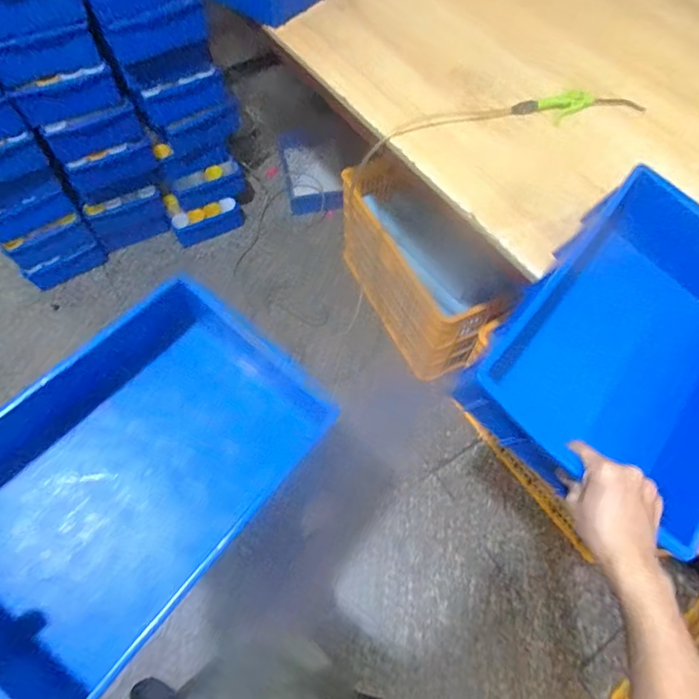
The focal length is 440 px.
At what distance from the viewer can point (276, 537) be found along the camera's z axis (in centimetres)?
122.5

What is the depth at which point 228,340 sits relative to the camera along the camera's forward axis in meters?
0.628

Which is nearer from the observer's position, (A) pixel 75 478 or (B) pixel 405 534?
(A) pixel 75 478

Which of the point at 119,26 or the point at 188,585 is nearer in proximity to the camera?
the point at 188,585

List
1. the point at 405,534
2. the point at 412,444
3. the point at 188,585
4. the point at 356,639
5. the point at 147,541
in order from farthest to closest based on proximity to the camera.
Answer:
1. the point at 412,444
2. the point at 405,534
3. the point at 356,639
4. the point at 147,541
5. the point at 188,585

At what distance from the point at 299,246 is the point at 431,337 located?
2.400 ft

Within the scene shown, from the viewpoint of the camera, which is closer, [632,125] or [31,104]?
[632,125]

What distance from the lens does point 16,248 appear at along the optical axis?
1.433 m

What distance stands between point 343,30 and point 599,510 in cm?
114.0

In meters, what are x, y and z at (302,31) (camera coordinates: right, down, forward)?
(-0.110, -0.749, 1.031)

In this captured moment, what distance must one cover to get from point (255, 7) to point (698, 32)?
1.085 m

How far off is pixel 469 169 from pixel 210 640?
1258mm

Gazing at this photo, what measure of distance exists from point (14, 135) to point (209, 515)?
1282 millimetres

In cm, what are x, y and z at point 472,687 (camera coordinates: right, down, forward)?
(30.5, 83.5, 108.1)

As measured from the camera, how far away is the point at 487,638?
1134 millimetres

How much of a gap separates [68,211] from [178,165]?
1.273ft

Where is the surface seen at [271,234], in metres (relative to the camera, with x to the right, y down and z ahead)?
(-0.307, -0.455, 1.733)

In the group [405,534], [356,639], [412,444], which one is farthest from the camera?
[412,444]

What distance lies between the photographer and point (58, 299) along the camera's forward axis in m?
1.564

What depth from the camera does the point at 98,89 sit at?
48.25 inches

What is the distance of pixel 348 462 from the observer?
4.306ft

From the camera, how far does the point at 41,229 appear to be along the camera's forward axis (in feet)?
4.716

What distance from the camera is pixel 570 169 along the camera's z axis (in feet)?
2.740
